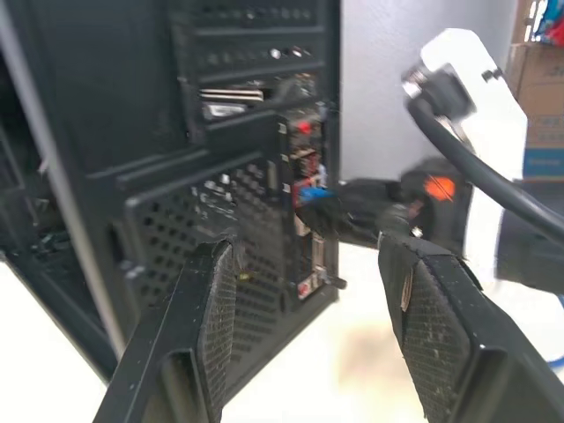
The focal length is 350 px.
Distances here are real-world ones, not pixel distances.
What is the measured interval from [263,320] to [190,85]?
6.65 inches

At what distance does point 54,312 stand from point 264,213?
25.5 cm

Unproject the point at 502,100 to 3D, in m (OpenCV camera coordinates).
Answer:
(0.082, -0.042, 0.127)

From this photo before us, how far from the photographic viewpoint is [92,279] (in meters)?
0.15

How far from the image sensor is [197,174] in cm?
17.7

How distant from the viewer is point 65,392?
256mm

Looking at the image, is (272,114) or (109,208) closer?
(109,208)

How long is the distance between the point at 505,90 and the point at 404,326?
0.330 ft

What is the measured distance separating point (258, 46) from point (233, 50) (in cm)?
1.9

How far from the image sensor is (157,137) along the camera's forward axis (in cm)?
15.5

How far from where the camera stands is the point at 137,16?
0.446ft

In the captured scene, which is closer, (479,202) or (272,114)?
(479,202)

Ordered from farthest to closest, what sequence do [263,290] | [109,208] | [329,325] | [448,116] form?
[329,325] → [263,290] → [109,208] → [448,116]

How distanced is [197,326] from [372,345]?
0.25 meters

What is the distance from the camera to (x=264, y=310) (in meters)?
0.25

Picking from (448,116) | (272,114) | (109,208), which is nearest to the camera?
(448,116)

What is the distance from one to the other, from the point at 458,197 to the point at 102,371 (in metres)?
0.28

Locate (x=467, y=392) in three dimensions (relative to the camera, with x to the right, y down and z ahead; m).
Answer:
(0.033, 0.032, 0.061)

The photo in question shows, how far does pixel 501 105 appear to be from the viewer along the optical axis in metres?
0.13

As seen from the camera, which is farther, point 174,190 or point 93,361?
point 93,361

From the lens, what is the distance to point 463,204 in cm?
14.7

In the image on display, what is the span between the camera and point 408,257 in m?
0.08

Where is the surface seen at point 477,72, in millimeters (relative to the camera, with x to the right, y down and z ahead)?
(71, -52, 124)
